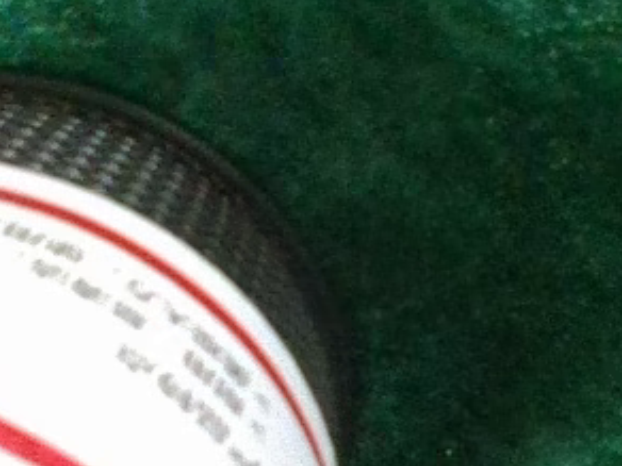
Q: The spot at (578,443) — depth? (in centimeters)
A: 17 centimeters or so.
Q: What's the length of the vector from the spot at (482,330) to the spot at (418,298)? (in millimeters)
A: I get 9 millimeters.
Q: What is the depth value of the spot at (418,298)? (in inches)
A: I'd estimate 6 inches.
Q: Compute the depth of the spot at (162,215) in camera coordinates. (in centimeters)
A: Approximately 12 centimeters.
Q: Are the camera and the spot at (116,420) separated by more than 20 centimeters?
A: no
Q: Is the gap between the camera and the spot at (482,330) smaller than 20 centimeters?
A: yes
